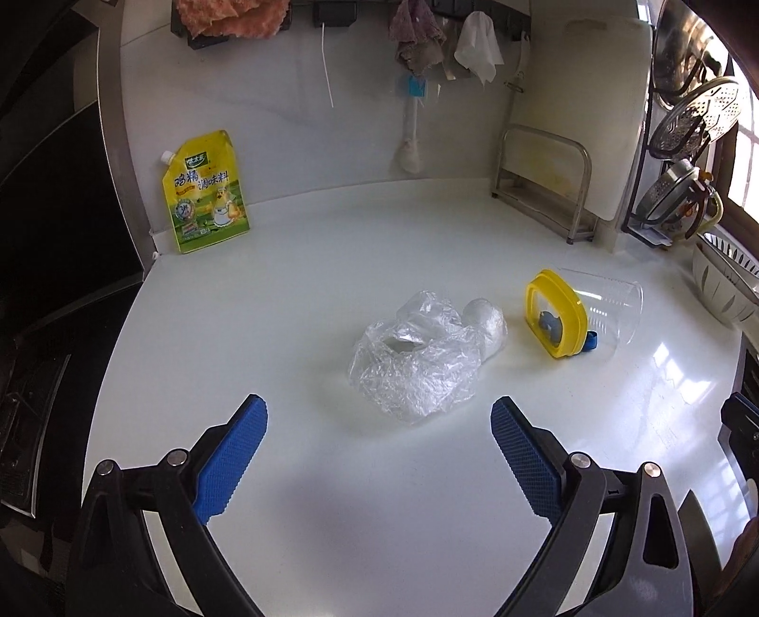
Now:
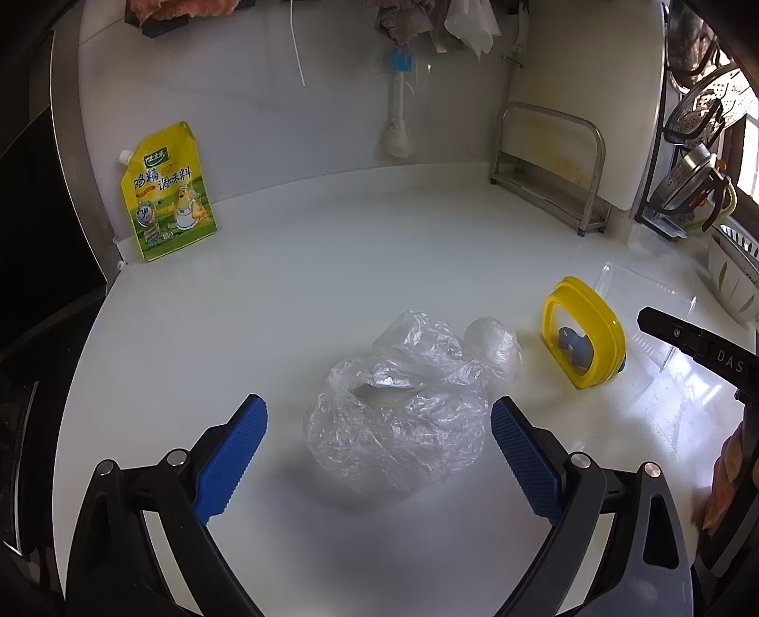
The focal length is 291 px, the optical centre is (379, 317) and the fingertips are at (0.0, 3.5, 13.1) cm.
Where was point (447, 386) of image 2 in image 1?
[450, 342]
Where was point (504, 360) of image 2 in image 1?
[492, 328]
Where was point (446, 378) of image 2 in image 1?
[449, 336]
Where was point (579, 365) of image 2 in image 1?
[555, 340]
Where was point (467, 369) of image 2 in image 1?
[464, 331]
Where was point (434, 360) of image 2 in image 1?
[441, 324]
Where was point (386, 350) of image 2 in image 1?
[406, 315]
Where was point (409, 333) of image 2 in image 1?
[422, 305]
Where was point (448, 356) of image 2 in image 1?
[451, 323]
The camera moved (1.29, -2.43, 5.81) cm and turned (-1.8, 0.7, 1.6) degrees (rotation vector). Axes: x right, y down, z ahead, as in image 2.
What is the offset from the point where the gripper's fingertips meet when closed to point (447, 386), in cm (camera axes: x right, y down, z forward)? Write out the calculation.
Match in image 1: (450, 342)
Lens distortion: small
Without the rotation = (450, 342) rotated by (1.8, -0.7, -1.6) degrees = (447, 331)
Disparity in y = 331 - 386 = -55 px
Pixels from centre = 331 - 317 = 14 px
Depth = (focal length × move down - pixels from centre × move ahead) / disparity = (291 × (-2.43) - 14 × 5.81) / (-55) = (-707.13 - 81.34) / (-55) = -788.47 / (-55) = 14.3 cm
Right of the camera = (x - centre x) × depth / focal length = (447 - 379) × 14.3 / 291 = 3.3 cm
Down from the camera = (y - centre y) × depth / focal length = (386 - 317) × 14.3 / 291 = 3.4 cm
Offset = (right, down, depth) - fingertips = (3.3, 3.4, 14.3) - (0.0, 3.5, 13.1) = (3.3, -0.1, 1.2) cm
Would closing now pinch that exact spot? maybe
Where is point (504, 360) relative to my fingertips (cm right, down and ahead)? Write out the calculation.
Match in image 1: (492, 328)
Lens distortion: too large to triangulate
Estimated depth ≈ 15.2 cm
Right of the camera ≈ 7.0 cm
Down from the camera ≈ 2.4 cm
Offset = (right, down, depth) - fingertips = (7.0, 2.4, 15.2) - (0.0, 3.5, 13.1) = (7.0, -1.1, 2.1) cm
Would closing now pinch that exact spot? no
